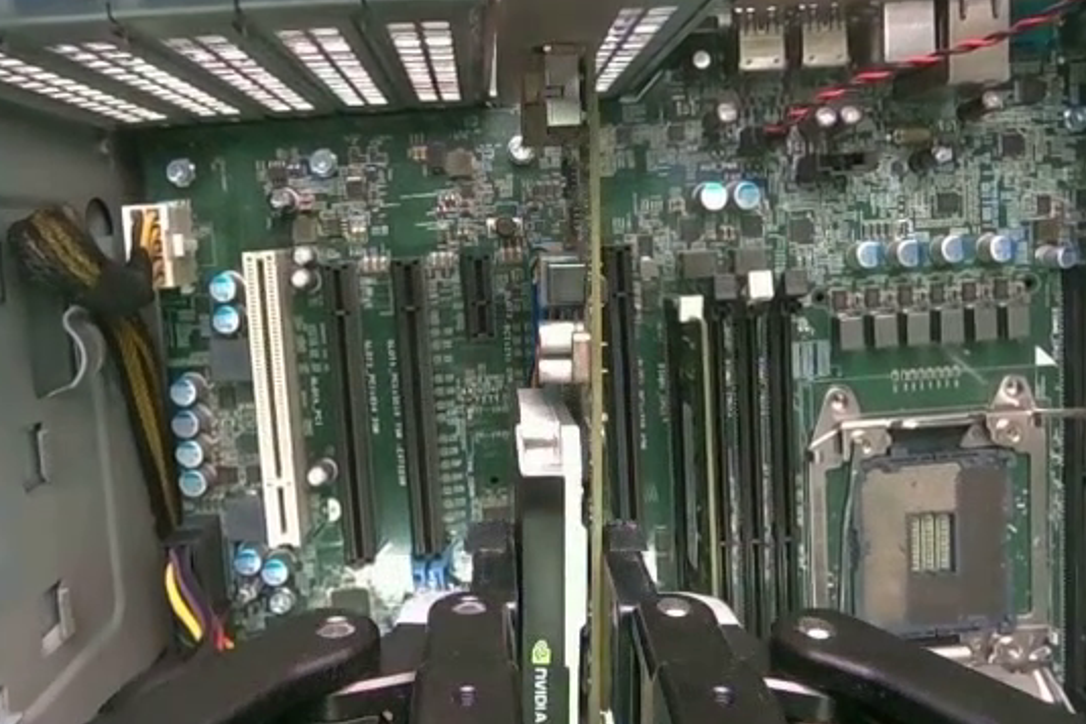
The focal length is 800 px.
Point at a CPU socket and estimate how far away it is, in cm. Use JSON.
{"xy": [928, 537], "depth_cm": 24.9}
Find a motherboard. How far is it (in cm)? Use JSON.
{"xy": [834, 210], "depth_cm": 24.1}
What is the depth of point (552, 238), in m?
0.239
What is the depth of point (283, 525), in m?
0.231
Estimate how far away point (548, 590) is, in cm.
13.1
